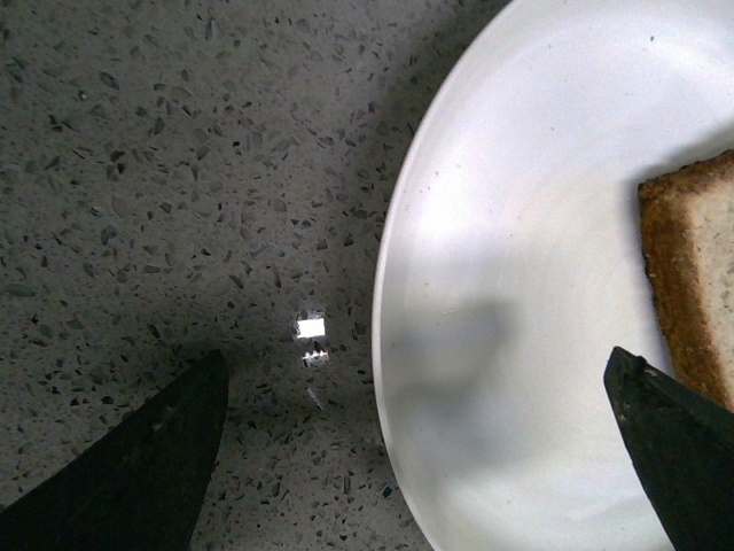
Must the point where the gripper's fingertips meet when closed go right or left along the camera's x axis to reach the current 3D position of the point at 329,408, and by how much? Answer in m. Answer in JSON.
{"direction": "left", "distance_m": 0.019}

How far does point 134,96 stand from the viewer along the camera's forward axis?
92 mm

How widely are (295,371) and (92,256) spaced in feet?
0.163

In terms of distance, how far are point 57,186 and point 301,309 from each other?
0.055 metres

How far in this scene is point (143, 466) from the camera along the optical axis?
2.74 inches

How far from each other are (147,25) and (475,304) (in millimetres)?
95

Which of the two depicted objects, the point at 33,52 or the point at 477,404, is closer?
the point at 33,52

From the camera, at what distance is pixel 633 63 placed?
125 mm

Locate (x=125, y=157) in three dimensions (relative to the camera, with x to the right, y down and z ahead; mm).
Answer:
(-49, -25, 92)

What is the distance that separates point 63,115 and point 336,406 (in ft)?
0.278

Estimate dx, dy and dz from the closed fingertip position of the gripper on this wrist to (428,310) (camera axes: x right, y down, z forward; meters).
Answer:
(0.005, -0.011, 0.010)

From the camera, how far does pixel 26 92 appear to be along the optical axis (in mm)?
86

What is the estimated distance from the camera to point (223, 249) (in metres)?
0.100

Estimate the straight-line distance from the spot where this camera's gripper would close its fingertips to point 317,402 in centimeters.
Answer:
2.6

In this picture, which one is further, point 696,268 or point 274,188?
point 696,268

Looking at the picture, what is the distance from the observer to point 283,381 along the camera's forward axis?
10.7 centimetres

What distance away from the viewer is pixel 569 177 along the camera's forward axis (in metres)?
0.122

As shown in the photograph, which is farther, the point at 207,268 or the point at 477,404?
the point at 477,404

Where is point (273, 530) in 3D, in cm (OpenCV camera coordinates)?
(-2.3, 6.0, 11.0)

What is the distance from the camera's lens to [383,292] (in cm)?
9.5

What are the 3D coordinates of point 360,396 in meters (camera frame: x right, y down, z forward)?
(-0.001, 0.028, 0.113)

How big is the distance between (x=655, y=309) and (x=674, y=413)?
66mm

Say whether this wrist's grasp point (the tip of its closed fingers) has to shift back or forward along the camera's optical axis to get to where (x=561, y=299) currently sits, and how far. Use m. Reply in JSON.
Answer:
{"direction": "forward", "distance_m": 0.023}

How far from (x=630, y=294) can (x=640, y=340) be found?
0.015m

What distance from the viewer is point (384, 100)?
0.107 m
